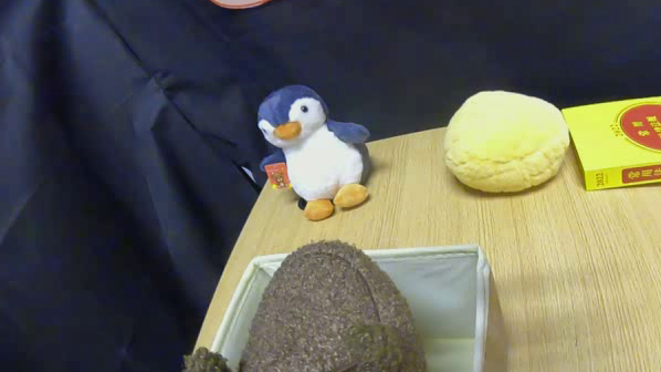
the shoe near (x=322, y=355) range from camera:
120 mm
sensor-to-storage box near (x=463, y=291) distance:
238 mm
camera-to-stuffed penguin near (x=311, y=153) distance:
549 mm
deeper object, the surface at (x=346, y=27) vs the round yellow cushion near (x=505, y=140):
the surface at (x=346, y=27)
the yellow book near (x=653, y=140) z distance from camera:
346 mm
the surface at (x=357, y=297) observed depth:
144 mm
